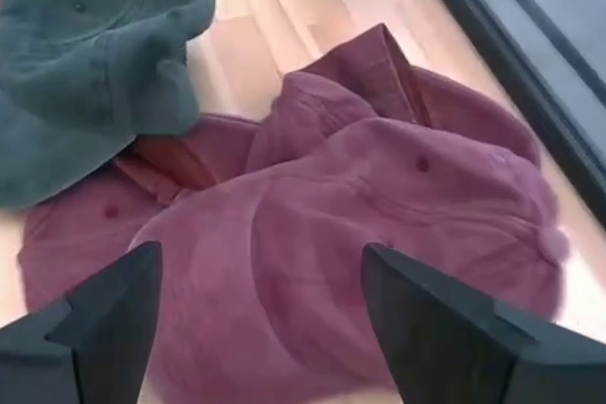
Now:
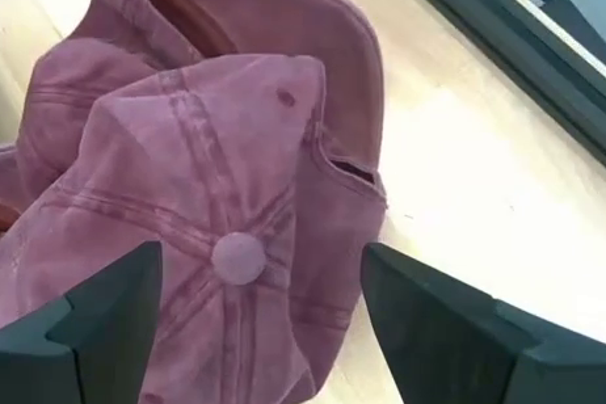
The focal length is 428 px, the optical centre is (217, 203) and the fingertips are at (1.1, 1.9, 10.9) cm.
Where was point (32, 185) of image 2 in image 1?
[257, 157]
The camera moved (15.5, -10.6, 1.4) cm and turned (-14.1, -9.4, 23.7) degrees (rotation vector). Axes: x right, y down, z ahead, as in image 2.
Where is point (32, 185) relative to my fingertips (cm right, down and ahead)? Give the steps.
Match in image 1: (257, 157)
Lens distortion: small
Without the rotation = (257, 157) rotated by (14.1, 9.4, -23.7) degrees = (286, 16)
Disparity in x = 286 - 32 = 254 px
Pixels from centre = 286 - 217 = 69 px
Depth = (focal length * move right - pixels from centre * move ahead) / disparity = (428 * 15.5 - 69 * 1.4) / 254 = (6634 - 96.6) / 254 = 6537.4 / 254 = 25.7 cm
Right of the camera = (x - centre x) * depth / focal length = (32 - 217) * 25.7 / 428 = -11.1 cm
Down from the camera = (y - centre y) * depth / focal length = (185 - 203) * 25.7 / 428 = -1.1 cm
Offset = (right, down, depth) - fingertips = (-11.1, -1.1, 25.7) - (1.1, 1.9, 10.9) = (-12.2, -3.0, 14.8) cm
Between the fingers? no
